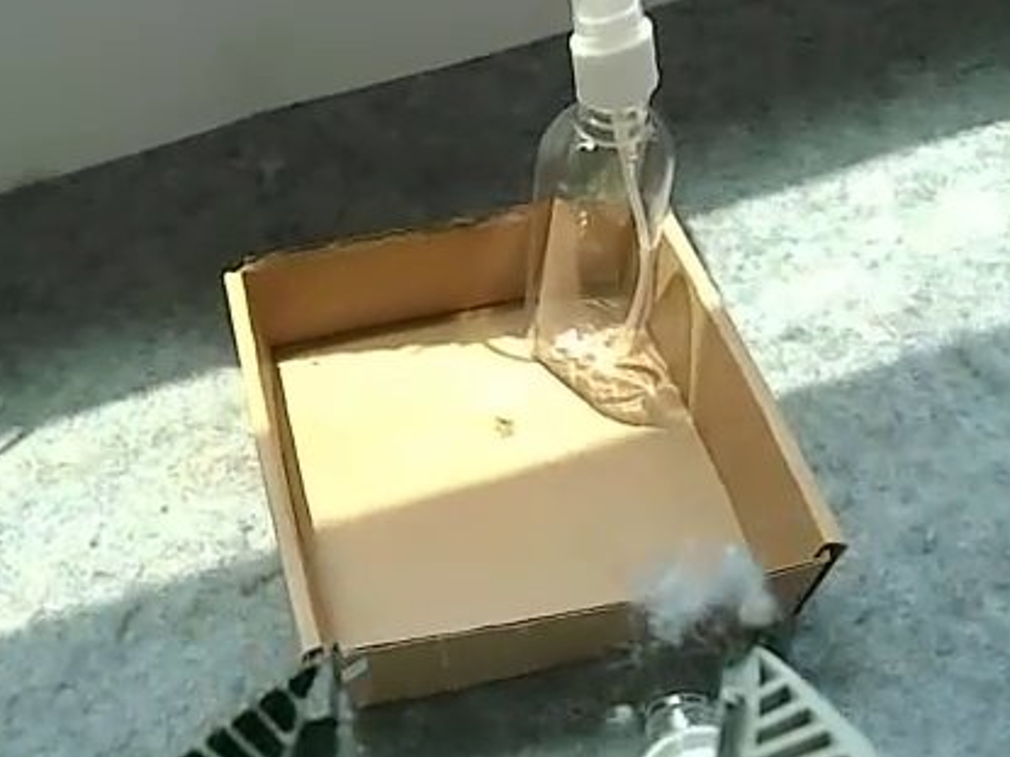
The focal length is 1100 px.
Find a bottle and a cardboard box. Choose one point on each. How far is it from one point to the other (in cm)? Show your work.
Bottle: at (607, 156), depth ≈ 31.2 cm
Cardboard box: at (473, 522), depth ≈ 33.2 cm
Offset in the image plane ≈ 10.9 cm
Depth offset = 33.2 - 31.2 = 2.0 cm
Total distance = √(offset in the image plane² + depth offset²) = √(10.9² + 2.0²) = 11.1 cm
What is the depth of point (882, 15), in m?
0.422
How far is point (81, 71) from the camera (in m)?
0.435
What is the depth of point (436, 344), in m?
0.364
